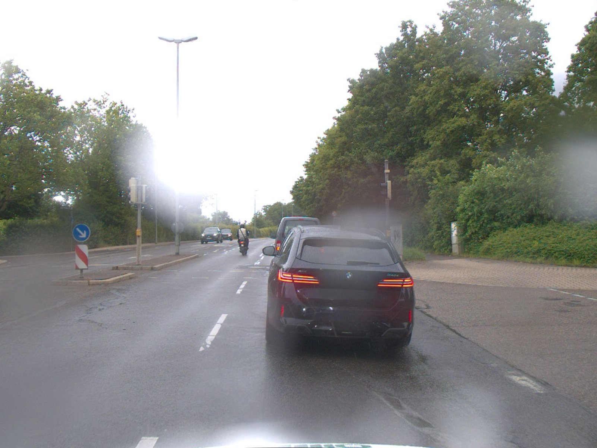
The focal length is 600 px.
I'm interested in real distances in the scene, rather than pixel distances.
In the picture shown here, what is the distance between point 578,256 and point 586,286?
6117 millimetres

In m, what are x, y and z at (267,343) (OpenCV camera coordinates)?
(-0.34, 1.26, 6.67)

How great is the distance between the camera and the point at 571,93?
90.6 ft

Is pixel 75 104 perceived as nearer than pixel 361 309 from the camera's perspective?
No

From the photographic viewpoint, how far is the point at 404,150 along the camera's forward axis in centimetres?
3862

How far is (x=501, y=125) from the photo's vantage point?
3153cm

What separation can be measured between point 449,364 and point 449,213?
22.8 m

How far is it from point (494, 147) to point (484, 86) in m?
3.14

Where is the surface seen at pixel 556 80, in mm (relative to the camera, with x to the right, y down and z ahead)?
(14759, -7800, 34608)

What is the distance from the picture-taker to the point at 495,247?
24.1 metres

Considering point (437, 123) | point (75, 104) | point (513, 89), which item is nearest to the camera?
point (513, 89)

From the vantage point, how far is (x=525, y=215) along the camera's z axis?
80.0 ft

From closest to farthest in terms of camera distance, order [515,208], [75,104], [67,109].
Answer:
[515,208] < [67,109] < [75,104]

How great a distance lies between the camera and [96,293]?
12746 millimetres

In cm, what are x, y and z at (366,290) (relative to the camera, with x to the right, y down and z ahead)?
(75, 71, 671)

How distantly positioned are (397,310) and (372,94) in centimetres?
3541

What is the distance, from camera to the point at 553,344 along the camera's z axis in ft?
26.0

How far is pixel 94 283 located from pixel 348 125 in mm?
31929

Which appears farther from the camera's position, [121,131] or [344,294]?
[121,131]

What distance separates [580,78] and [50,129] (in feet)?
116

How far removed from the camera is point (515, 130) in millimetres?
38639

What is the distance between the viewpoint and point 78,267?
587 inches

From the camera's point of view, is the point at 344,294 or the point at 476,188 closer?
the point at 344,294
